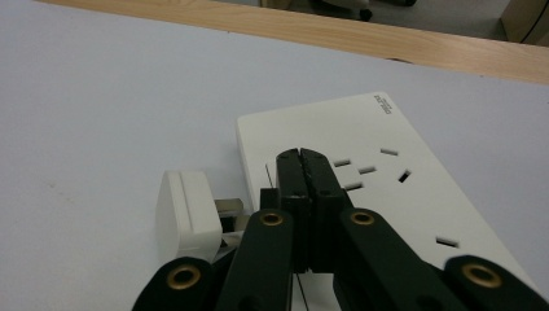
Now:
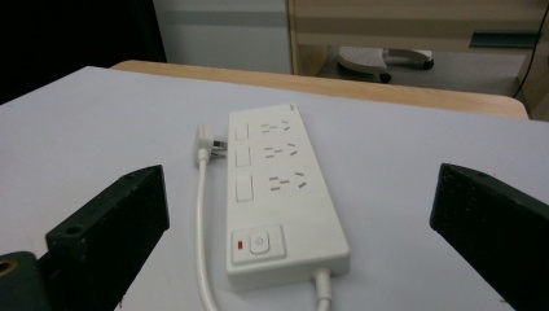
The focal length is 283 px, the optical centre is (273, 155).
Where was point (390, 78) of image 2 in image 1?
[371, 15]
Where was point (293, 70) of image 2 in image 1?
[261, 2]
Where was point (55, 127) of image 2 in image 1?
out of view
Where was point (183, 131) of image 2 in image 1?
[124, 153]
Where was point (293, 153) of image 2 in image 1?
hidden
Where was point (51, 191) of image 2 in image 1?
out of view
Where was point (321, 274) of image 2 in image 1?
out of view
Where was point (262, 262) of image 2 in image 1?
out of view
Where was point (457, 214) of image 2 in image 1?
on the gripper
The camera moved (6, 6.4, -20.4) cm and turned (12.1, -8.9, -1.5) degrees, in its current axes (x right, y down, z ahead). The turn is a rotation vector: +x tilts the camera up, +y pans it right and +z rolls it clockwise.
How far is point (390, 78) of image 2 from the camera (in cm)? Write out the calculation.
Same point in image 1: (371, 15)
Lens distortion: small
With the camera's turn undone = (371, 15) rotated by (-12.1, 8.9, 1.5) degrees = (416, 80)
Disparity in x = 416 - 390 = 26 px
Pixels from centre = 416 - 273 = 143 px
Depth = (focal length * move right - pixels from centre * move ahead) / disparity = (283 * 6 - 143 * (-20.4)) / 26 = (1698 - (-2917.2)) / 26 = 4615.2 / 26 = 177.5 cm
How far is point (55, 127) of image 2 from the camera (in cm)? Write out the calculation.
Same point in image 1: out of view, so can't triangulate
Estimated depth: about 42.2 cm
